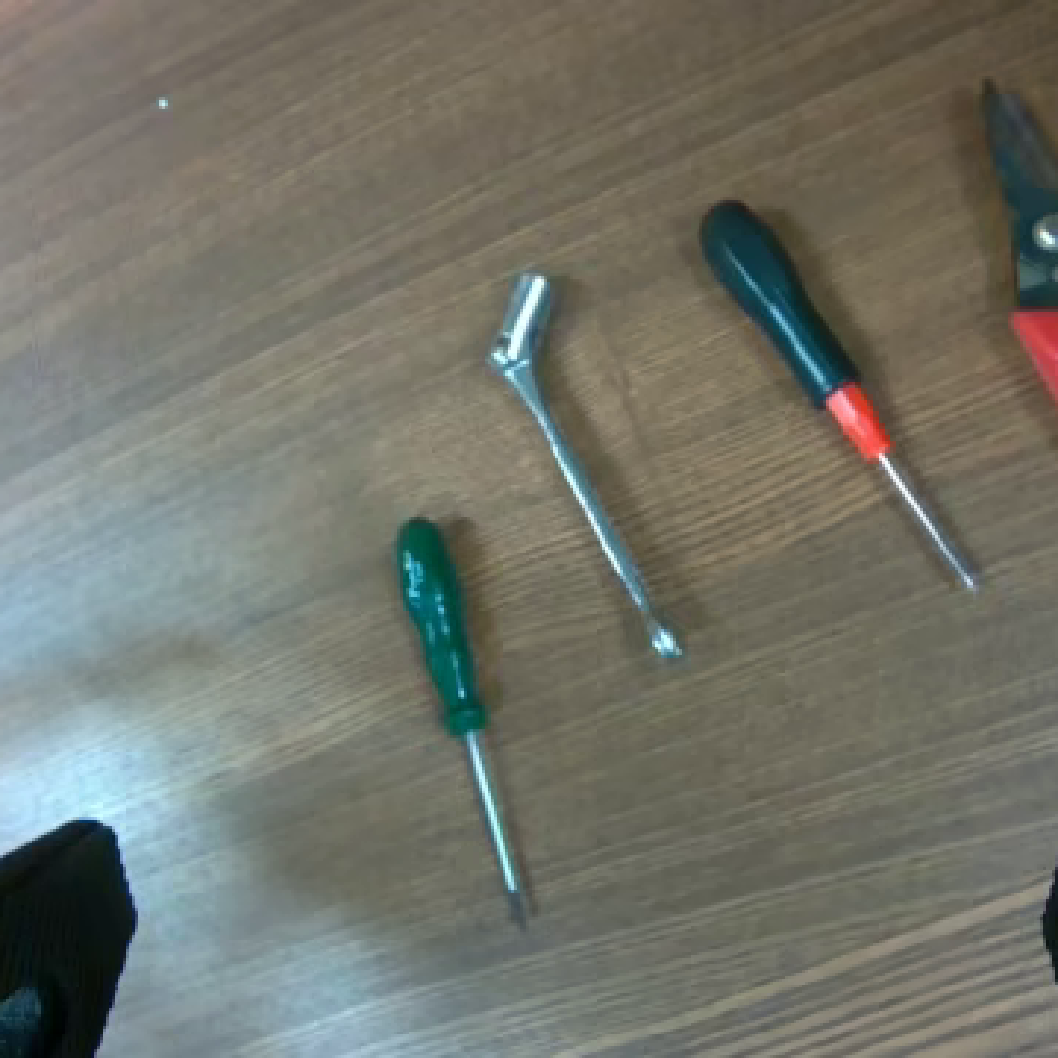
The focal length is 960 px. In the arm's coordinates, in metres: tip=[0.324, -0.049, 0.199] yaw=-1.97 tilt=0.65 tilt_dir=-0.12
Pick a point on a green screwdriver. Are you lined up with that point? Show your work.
Green screwdriver: at (430, 583)
Going straight down, the gripper lands at: (729, 765)
Offset right in the picture ≈ -0.095 m
Offset up in the picture ≈ 0.058 m
Picture right, in the arm's axes = (cos(yaw), sin(yaw)) = (cos(-1.97), sin(-1.97)) = (-0.389, -0.921)
Picture up, in the arm's axes = (-sin(yaw), cos(yaw)) = (0.921, -0.389)
Move = offset right × picture right + offset up × picture up = -0.095 × (-0.389, -0.921) + 0.058 × (0.921, -0.389) = (0.090, 0.065) m
Goal = tip + move = (0.324, -0.049) + (0.090, 0.065) = (0.414, 0.016) m
Distance to move = √(0.090² + 0.065²) = 0.111 m
Lined up (within 0.02 m)? 0.111 ≥ 0.02, so no
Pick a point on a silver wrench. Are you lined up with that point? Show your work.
Silver wrench: at (527, 312)
Going straight down, the gripper lands at: (729, 765)
Offset right in the picture ≈ -0.065 m
Offset up in the picture ≈ 0.151 m
Picture right, in the arm's axes = (cos(yaw), sin(yaw)) = (cos(-1.97), sin(-1.97)) = (-0.389, -0.921)
Picture up, in the arm's axes = (-sin(yaw), cos(yaw)) = (0.921, -0.389)
Move = offset right × picture right + offset up × picture up = -0.065 × (-0.389, -0.921) + 0.151 × (0.921, -0.389) = (0.164, 0.001) m
Goal = tip + move = (0.324, -0.049) + (0.164, 0.001) = (0.488, -0.048) m
Distance to move = √(0.164² + 0.001²) = 0.164 m
Lined up (within 0.02 m)? 0.164 ≥ 0.02, so no
